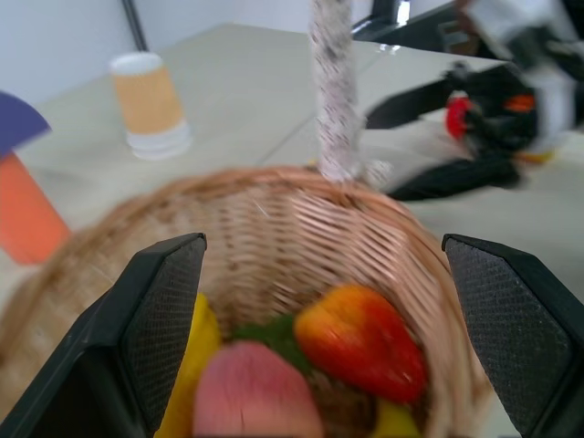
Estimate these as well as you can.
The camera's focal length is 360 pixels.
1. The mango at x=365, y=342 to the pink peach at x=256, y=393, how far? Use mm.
59 mm
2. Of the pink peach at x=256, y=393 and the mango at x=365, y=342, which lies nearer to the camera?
the pink peach
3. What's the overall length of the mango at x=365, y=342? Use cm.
6.7 cm
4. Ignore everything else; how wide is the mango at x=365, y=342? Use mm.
47 mm
